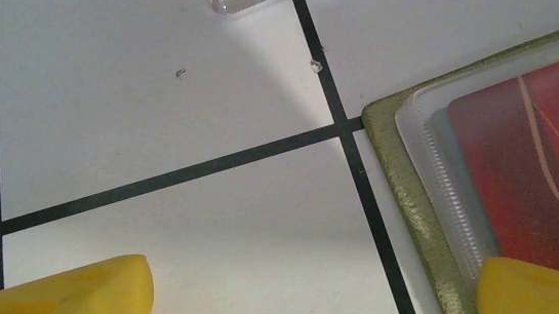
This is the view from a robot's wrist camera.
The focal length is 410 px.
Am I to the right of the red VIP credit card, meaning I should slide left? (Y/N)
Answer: N
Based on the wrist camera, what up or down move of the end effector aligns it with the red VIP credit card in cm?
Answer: 2.5cm up in the wrist view.
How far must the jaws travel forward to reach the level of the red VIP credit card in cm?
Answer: Approximately 2.2cm.
